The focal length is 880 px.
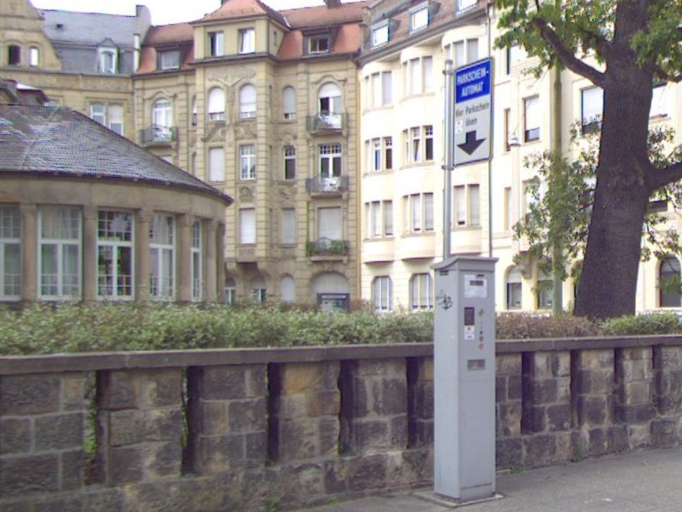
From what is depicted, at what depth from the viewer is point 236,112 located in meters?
55.2

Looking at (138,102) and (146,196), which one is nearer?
(146,196)

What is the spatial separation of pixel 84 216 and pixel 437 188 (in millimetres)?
23794

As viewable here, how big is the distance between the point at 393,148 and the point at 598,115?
33341mm

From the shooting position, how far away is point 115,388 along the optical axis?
5.69m

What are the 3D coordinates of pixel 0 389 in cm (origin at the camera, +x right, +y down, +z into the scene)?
(-194, 75, 543)

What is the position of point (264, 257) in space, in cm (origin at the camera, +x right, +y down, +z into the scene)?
(-438, 12, 5368)

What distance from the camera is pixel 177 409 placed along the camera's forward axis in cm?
590

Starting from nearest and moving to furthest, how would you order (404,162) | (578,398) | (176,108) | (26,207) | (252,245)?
(578,398) → (26,207) → (404,162) → (252,245) → (176,108)

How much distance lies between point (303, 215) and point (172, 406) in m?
48.3

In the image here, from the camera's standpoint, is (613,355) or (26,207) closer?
(613,355)

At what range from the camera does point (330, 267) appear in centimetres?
5301

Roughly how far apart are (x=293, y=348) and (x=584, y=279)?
9969 millimetres

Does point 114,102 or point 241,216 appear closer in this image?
point 241,216

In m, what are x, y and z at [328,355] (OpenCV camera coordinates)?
(-0.08, 0.69, 6.44)

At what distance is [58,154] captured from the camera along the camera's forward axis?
86.3ft

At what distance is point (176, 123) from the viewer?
58.5m

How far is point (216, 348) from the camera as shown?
6017 mm

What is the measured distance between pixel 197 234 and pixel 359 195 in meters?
24.4

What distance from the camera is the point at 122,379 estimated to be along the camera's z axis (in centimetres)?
570

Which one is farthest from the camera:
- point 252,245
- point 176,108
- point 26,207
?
point 176,108

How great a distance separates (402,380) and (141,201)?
20.7m

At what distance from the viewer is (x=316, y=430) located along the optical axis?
6403mm
